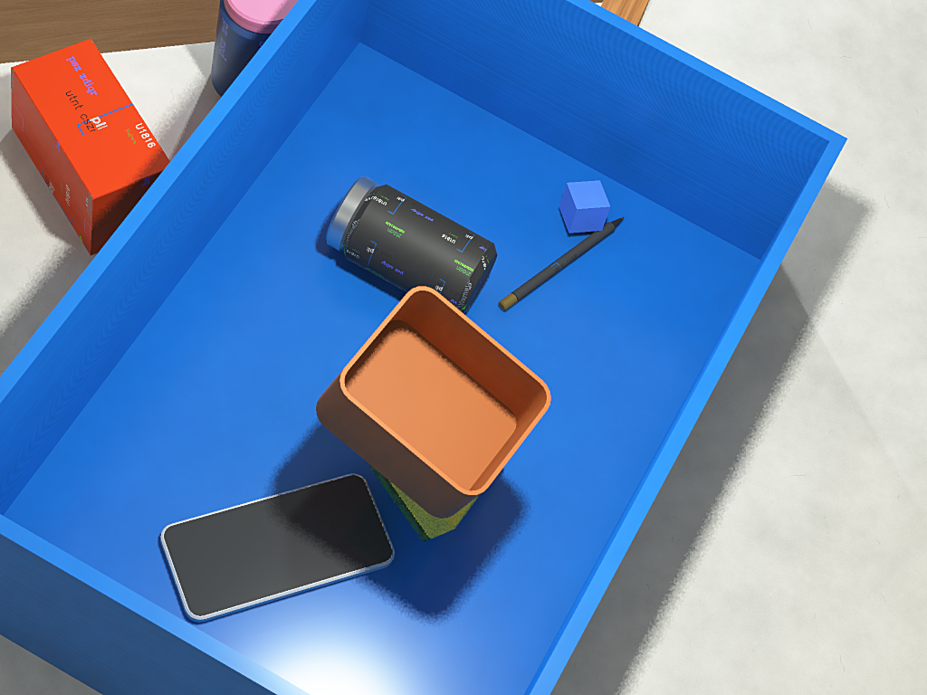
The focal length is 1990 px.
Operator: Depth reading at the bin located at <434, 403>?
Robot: approx. 1.39 m
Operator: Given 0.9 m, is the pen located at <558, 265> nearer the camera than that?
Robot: no
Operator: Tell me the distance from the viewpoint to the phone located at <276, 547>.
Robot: approx. 1.41 m
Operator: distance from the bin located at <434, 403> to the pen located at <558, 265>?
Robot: approx. 0.24 m
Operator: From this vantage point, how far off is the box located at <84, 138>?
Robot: approx. 1.48 m
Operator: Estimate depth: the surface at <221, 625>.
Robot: approx. 1.39 m
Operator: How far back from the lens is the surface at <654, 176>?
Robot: approx. 1.61 m
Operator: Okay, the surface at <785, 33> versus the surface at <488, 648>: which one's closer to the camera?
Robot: the surface at <488, 648>
